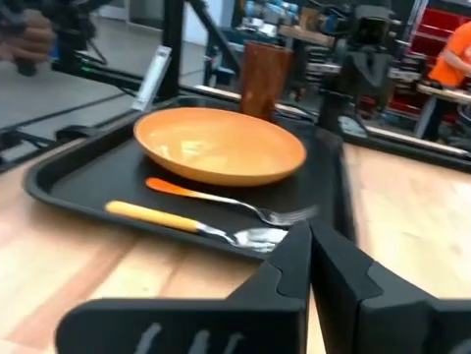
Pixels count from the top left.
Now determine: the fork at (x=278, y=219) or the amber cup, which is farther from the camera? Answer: amber cup
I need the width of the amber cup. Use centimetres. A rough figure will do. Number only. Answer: 8
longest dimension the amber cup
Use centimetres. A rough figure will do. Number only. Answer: 13
